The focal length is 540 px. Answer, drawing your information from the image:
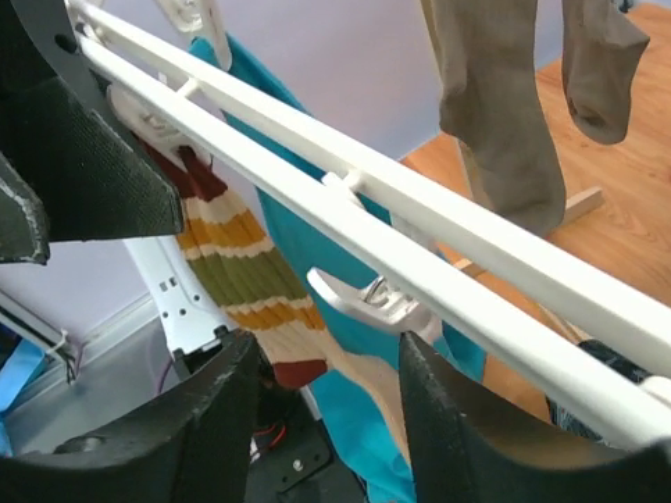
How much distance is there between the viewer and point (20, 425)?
2.481 feet

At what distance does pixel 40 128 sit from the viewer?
167 mm

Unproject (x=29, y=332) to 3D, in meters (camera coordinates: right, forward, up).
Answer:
(-0.442, 0.764, -0.118)

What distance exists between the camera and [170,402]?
0.093 meters

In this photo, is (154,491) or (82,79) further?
(82,79)

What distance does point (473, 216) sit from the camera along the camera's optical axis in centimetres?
11.1

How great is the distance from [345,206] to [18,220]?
70 mm

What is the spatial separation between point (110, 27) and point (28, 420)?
742 mm

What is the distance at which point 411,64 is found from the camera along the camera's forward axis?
0.763 metres

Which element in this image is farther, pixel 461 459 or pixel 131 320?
pixel 131 320

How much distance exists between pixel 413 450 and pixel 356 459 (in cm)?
42.0

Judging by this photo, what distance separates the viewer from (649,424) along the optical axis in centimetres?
8.0

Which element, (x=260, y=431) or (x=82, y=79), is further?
(x=260, y=431)

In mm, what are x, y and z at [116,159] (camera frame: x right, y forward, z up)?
(-61, 151, 26)

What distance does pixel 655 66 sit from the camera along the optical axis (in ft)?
2.374

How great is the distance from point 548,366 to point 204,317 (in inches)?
17.49

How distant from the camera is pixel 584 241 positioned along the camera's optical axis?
59.4 cm
